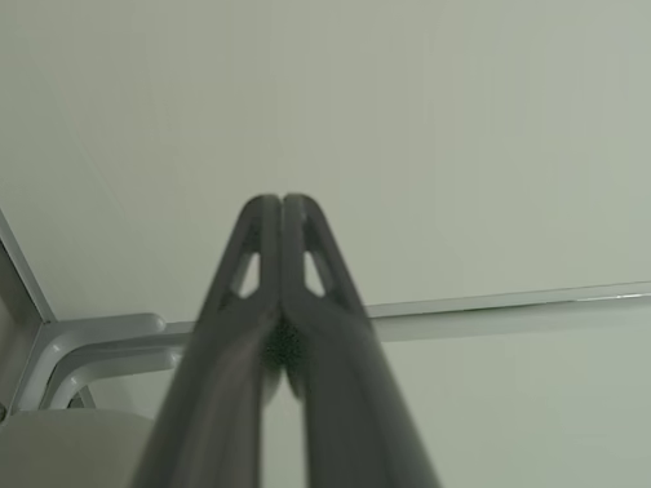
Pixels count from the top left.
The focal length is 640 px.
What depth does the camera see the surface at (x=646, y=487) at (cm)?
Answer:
118.0cm
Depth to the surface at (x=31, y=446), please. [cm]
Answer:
69.8cm
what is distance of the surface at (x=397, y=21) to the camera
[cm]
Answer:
66.3cm
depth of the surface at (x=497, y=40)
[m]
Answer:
0.677m
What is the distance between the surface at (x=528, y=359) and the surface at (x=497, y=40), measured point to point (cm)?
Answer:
50.3cm
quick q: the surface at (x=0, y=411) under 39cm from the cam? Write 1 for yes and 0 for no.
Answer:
0
